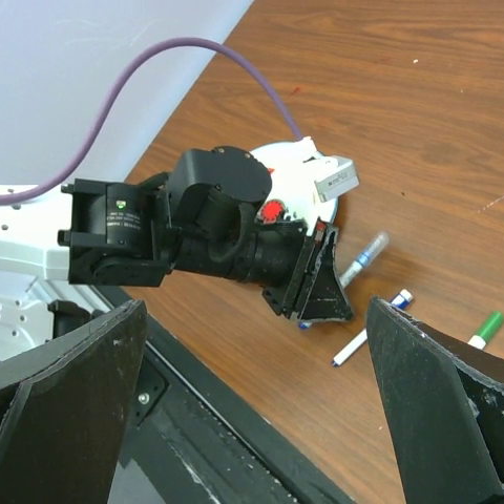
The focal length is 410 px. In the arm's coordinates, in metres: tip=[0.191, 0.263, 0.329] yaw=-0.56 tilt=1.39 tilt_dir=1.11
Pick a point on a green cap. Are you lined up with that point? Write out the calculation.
Green cap: pixel (488, 328)
Spot straight below the gripper: (410, 413)
Gap right in the image ≈ 0.085 m
Gap up in the image ≈ 0.070 m
Image right, in the arm's axes = (cos(yaw), sin(yaw)) = (cos(-0.56), sin(-0.56)) = (0.847, -0.531)
Image up, in the arm's axes = (-sin(yaw), cos(yaw)) = (0.531, 0.847)
Move = gap right × image right + gap up × image up = 0.085 × (0.847, -0.531) + 0.070 × (0.531, 0.847) = (0.109, 0.014) m
Goal = tip + move = (0.191, 0.263) + (0.109, 0.014) = (0.300, 0.277) m
Distance to move = √(0.109² + 0.014²) = 0.110 m
Lined up (within 0.02 m)? 0.110 ≥ 0.02, so no
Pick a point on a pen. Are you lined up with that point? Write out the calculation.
Pen: pixel (349, 349)
Spot straight below the gripper: (410, 413)
Gap right in the image ≈ -0.051 m
Gap up in the image ≈ 0.067 m
Image right, in the arm's axes = (cos(yaw), sin(yaw)) = (cos(-0.56), sin(-0.56)) = (0.847, -0.531)
Image up, in the arm's axes = (-sin(yaw), cos(yaw)) = (0.531, 0.847)
Move = gap right × image right + gap up × image up = -0.051 × (0.847, -0.531) + 0.067 × (0.531, 0.847) = (-0.008, 0.084) m
Goal = tip + move = (0.191, 0.263) + (-0.008, 0.084) = (0.183, 0.347) m
Distance to move = √((-0.008)² + 0.084²) = 0.084 m
Lined up (within 0.02 m)? 0.084 ≥ 0.02, so no
